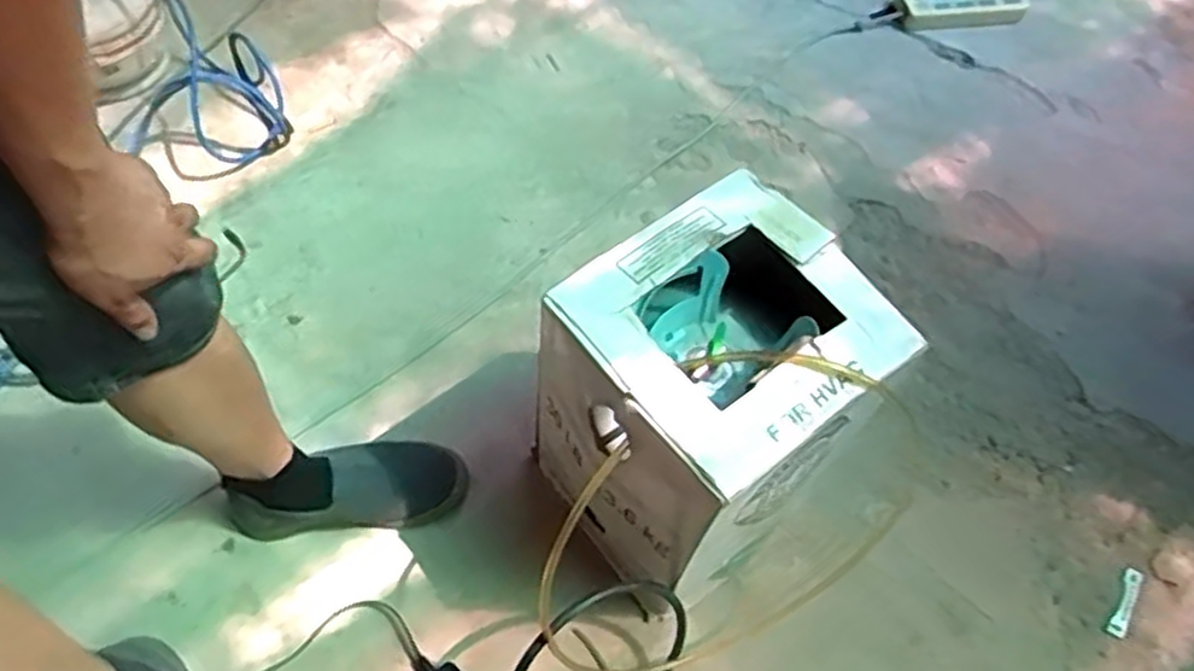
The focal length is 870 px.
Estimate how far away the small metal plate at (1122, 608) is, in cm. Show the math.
Endpoints: (1136, 569), (1113, 637)
True size ≈ 8.5 cm
Apparent size = √((1136 - 1113)² + (637 - 569)²) = 72 px
Distance = focal length × true size / apparent size = 870 × 8.5 / 72 = 102.7 cm
